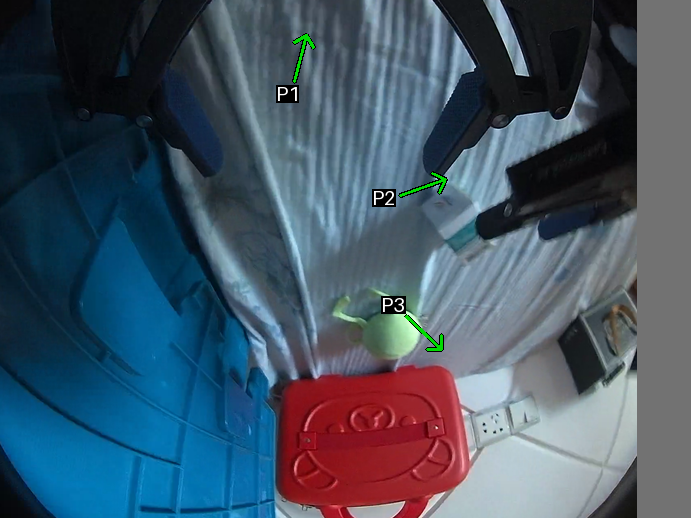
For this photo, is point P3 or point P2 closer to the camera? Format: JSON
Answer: {"result": "point P2"}
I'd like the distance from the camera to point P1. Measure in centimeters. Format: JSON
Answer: {"result_cm": 11.4}
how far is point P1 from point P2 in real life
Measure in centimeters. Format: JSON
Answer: {"result_cm": 15.2}
